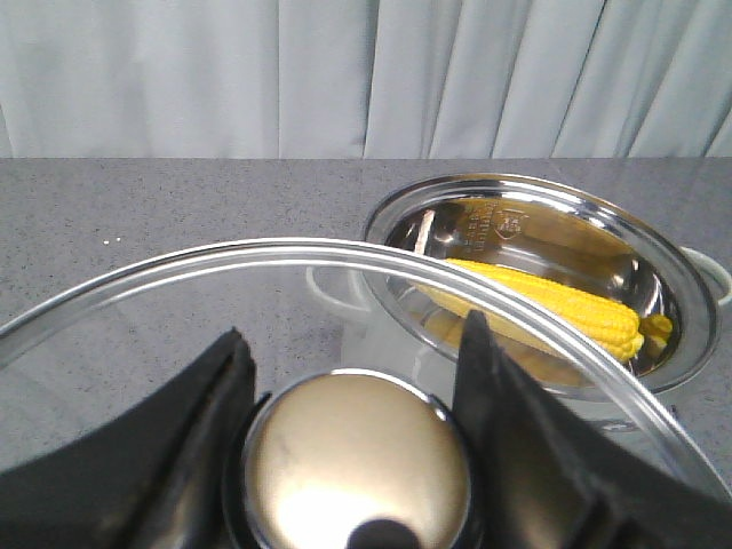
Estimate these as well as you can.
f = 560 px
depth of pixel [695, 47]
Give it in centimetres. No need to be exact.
75 cm
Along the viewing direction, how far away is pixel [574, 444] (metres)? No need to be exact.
0.08 m
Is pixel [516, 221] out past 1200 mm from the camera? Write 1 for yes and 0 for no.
0
